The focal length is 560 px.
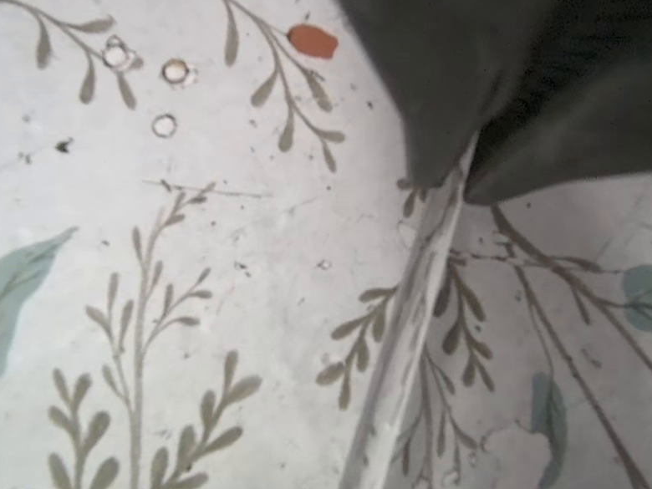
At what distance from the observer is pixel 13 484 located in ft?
0.318

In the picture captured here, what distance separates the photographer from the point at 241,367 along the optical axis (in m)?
0.107

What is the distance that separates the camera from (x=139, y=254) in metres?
0.109

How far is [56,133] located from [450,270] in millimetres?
84

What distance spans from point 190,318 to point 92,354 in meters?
0.019

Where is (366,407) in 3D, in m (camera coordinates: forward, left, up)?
(0.108, -0.008, -0.029)

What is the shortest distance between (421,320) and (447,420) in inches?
0.74

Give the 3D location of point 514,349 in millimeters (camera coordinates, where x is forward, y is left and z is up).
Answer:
(115, -38, -20)

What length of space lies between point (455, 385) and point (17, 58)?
0.355 ft

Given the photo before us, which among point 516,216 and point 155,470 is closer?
point 155,470

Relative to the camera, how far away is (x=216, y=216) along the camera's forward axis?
0.113 m

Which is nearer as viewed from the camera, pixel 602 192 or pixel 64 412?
pixel 64 412

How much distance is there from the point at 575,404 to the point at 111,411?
0.090 m

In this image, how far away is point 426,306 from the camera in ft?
0.376

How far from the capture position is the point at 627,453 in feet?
0.372

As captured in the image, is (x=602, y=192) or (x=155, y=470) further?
(x=602, y=192)

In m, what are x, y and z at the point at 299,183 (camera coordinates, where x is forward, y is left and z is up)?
(0.117, 0.006, 0.012)

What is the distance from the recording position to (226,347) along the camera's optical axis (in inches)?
4.22

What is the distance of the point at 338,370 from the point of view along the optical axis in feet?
0.358

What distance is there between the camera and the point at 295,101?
121 millimetres
